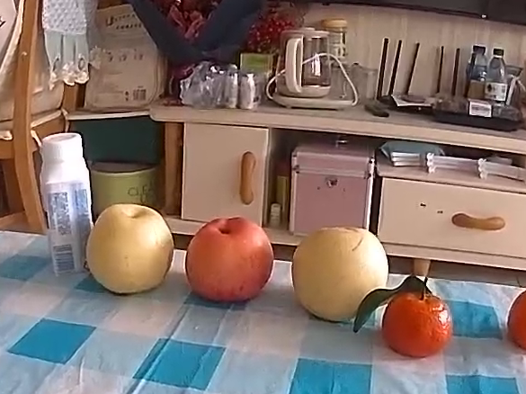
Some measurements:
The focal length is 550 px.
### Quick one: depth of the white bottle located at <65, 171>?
48.1 cm

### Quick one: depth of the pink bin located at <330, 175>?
140.7 cm

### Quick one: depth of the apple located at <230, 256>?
45.9 cm

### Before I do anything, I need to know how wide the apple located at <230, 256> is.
7.6 cm

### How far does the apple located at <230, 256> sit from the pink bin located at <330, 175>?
99.9 cm

